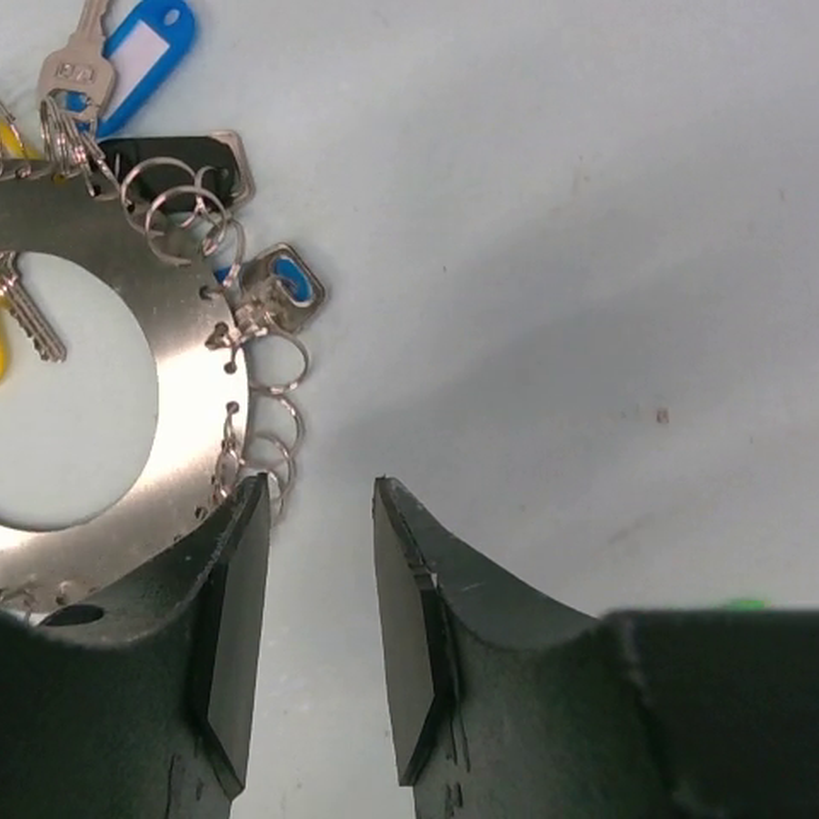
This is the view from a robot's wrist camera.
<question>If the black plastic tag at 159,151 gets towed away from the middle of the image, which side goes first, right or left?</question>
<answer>left</answer>
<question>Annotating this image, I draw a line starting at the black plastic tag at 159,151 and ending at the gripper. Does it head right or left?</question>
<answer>right</answer>
